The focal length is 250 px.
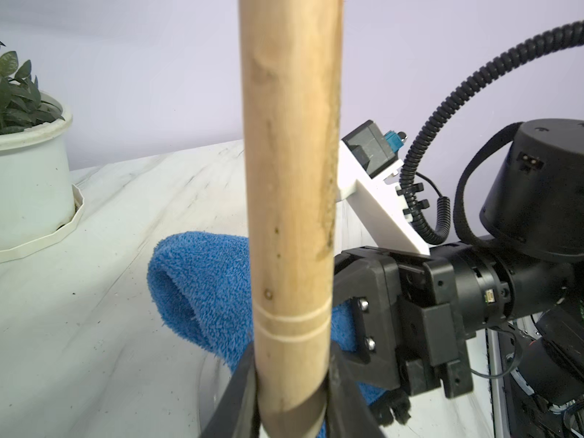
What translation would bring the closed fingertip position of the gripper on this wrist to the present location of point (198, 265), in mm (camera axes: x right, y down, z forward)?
(-53, -25, 42)

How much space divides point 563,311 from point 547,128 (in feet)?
0.384

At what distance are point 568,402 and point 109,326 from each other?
567 mm

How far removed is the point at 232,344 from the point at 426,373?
105 mm

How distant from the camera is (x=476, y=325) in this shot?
0.152 meters

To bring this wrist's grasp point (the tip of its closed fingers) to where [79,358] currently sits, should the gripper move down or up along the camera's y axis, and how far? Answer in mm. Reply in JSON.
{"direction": "down", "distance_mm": 75}

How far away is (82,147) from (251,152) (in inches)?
22.44

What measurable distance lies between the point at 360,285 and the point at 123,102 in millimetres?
551

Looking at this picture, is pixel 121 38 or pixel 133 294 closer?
pixel 133 294

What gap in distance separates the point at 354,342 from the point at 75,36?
55.0 centimetres

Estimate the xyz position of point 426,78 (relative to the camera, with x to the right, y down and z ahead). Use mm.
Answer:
(305, -298, 548)

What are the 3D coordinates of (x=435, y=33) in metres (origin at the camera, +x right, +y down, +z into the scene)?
(0.306, -0.370, 0.513)

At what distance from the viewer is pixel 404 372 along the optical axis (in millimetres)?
136

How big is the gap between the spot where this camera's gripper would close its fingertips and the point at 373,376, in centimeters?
7.1

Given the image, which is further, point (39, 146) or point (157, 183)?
point (157, 183)

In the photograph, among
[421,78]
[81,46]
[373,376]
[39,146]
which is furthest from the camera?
[421,78]

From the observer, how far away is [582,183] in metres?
0.123

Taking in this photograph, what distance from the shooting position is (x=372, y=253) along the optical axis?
166 millimetres

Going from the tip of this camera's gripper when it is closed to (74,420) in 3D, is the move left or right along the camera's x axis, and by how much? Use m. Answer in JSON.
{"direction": "left", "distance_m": 0.179}

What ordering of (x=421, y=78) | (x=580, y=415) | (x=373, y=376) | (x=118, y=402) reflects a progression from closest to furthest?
1. (x=373, y=376)
2. (x=118, y=402)
3. (x=580, y=415)
4. (x=421, y=78)

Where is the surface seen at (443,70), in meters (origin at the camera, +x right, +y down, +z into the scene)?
(0.332, -0.304, 0.528)

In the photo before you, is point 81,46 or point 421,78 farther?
point 421,78

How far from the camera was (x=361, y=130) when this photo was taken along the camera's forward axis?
0.513 ft

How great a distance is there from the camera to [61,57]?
0.379 metres

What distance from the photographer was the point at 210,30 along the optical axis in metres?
0.542

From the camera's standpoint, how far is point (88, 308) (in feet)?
0.898

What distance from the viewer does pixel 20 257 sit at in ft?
0.965
